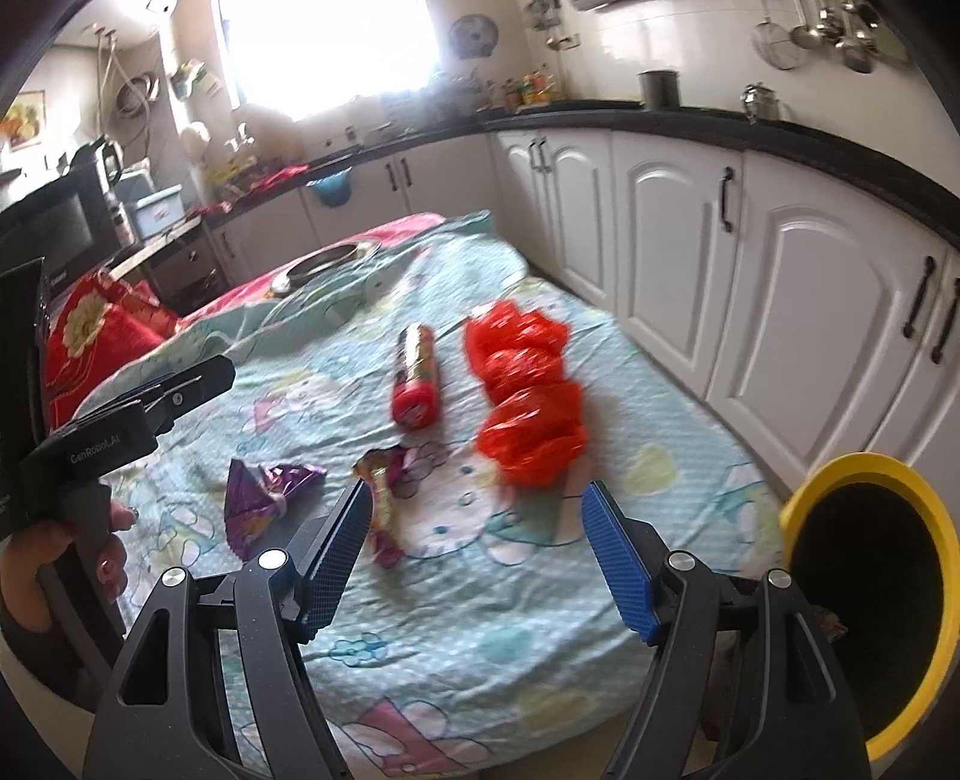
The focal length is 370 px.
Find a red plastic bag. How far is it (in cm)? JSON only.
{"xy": [534, 431], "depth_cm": 19.0}
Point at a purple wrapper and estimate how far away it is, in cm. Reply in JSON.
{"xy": [258, 491], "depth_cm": 19.6}
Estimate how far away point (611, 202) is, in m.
0.84
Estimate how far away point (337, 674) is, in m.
0.13
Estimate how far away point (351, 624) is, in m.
0.15
